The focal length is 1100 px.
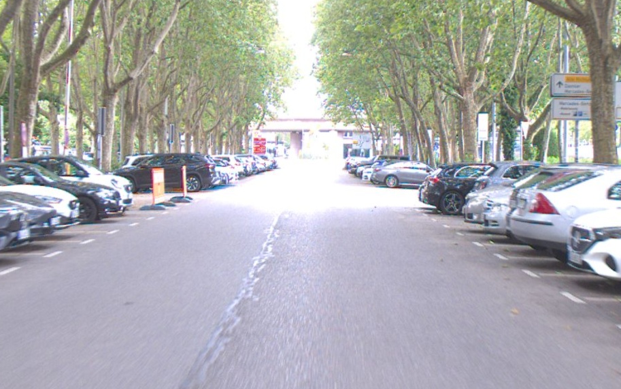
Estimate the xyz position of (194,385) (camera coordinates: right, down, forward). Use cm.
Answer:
(-75, 117, 718)

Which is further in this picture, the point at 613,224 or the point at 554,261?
the point at 554,261

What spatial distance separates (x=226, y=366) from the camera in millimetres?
7831

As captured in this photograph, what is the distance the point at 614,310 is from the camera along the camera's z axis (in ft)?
36.6

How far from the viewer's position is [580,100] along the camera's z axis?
3560cm

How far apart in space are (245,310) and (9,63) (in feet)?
181

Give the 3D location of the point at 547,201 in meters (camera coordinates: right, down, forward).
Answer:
(3.36, 0.10, 15.46)

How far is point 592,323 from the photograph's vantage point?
33.5 ft

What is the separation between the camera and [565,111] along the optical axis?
117ft

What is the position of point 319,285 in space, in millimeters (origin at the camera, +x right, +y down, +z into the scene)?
(104, 1016, 12889)

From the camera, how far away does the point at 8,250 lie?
15.3 metres

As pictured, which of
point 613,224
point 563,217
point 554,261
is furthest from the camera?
point 554,261

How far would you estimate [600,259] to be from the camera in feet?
42.9

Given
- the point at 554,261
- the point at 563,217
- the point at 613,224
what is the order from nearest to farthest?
the point at 613,224 < the point at 563,217 < the point at 554,261

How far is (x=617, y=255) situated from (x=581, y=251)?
82 centimetres

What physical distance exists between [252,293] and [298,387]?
4953 mm

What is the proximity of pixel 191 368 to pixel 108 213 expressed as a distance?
18.2 m

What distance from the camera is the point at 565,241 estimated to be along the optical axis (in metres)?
15.5

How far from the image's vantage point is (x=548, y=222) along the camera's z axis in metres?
15.4

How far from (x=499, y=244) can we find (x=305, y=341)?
11.7 metres

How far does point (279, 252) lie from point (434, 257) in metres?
2.50

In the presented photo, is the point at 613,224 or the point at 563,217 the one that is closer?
the point at 613,224
